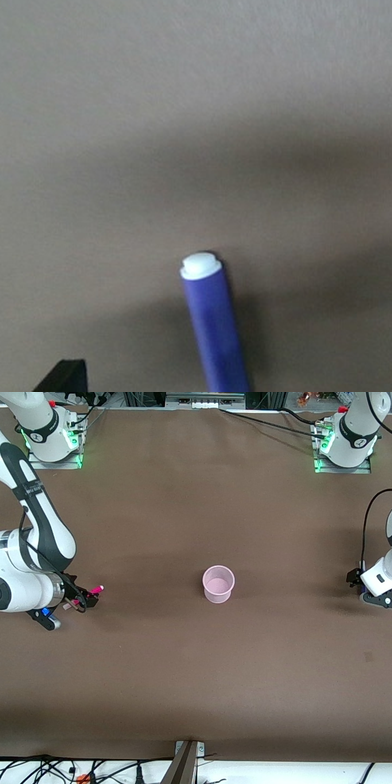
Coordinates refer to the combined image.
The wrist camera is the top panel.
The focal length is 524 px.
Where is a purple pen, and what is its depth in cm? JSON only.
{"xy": [221, 369], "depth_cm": 19.4}
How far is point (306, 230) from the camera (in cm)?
19.1
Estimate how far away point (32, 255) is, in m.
0.198
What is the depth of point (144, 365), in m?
0.206
